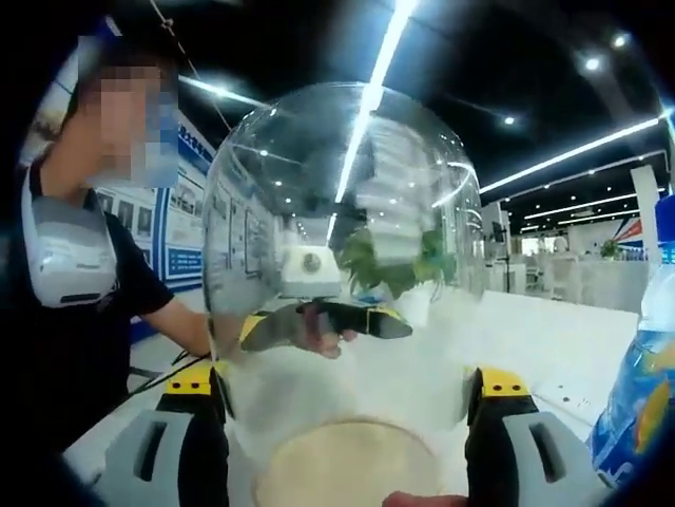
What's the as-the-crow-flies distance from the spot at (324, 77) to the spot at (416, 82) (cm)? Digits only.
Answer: 102
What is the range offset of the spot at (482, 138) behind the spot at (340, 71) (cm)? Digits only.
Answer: 77
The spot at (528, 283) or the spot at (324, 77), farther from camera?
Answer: spot at (528, 283)
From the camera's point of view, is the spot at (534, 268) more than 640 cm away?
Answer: No.
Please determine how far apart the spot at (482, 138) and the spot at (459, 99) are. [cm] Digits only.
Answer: 88
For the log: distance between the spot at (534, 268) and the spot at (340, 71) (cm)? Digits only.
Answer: 478
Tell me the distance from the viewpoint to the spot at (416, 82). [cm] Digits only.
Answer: 183
